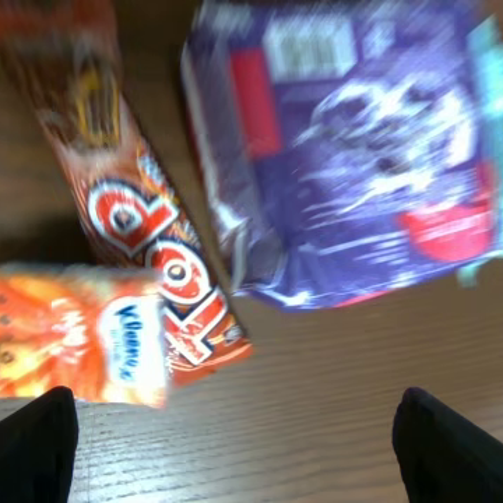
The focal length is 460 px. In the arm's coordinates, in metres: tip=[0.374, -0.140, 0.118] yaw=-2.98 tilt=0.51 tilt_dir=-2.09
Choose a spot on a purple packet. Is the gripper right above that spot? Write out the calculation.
Purple packet: pixel (331, 85)
Where the gripper would land: (154, 322)
Error right in the image: about 0.061 m
Error up in the image: about 0.091 m
Image right, in the arm's axes = (cos(yaw), sin(yaw)) = (cos(-2.98), sin(-2.98)) = (-0.987, -0.161)
Image up, in the arm's axes = (-sin(yaw), cos(yaw)) = (0.161, -0.987)
Move = error right * image right + error up * image up = 0.061 * (-0.987, -0.161) + 0.091 * (0.161, -0.987) = (-0.046, -0.100) m
Target = tip + move = (0.374, -0.140) + (-0.046, -0.100) = (0.328, -0.240) m
Distance to move = sqrt((-0.046)^2 + (-0.100)^2) = 0.110 m
Lined up (within 0.02 m)? 0.110 >= 0.02, so no
